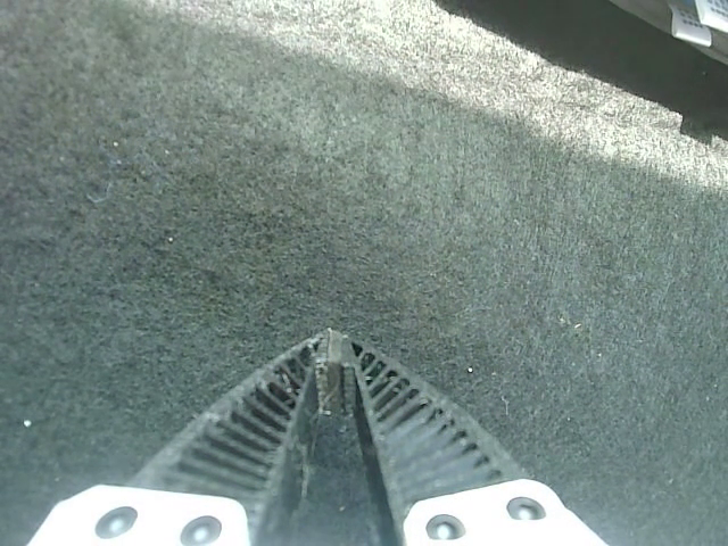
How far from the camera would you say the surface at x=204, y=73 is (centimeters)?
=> 15.2 centimeters
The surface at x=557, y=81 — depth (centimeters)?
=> 18.3 centimeters
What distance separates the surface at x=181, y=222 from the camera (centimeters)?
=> 14.5 centimeters
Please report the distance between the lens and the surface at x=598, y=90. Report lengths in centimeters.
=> 18.7 centimeters
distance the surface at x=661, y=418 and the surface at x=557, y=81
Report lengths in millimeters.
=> 122 millimeters
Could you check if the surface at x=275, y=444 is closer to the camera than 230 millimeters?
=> yes
